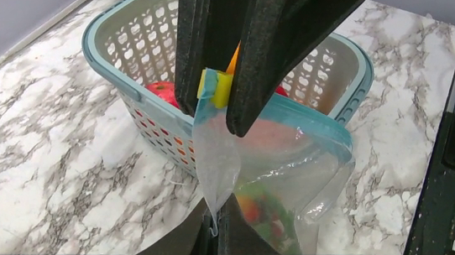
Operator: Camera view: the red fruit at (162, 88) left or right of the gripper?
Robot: I'm going with left.
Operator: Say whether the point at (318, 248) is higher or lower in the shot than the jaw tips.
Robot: The point at (318, 248) is lower in the shot.
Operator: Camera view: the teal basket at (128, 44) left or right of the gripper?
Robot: I'm going with left.
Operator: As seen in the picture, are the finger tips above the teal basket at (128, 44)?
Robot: No.
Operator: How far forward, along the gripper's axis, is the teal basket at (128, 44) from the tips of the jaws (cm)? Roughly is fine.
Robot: About 30 cm, forward only.
